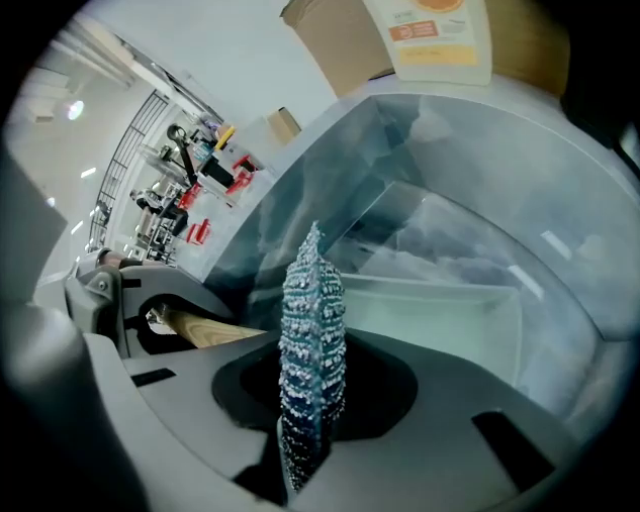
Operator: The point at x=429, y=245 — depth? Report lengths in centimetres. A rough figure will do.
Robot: 16 cm from the camera.
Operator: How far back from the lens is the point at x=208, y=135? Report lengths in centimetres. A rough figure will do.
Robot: The camera is 276 cm from the point at x=208, y=135.
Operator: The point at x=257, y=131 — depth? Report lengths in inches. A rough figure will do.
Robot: Depth: 25 in.
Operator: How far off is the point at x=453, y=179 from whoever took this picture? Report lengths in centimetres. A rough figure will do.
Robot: Estimated at 13 cm.
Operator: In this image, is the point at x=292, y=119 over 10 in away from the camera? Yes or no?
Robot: Yes.
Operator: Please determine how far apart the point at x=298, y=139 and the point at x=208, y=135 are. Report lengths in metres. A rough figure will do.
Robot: About 4.86 m, straight-line.
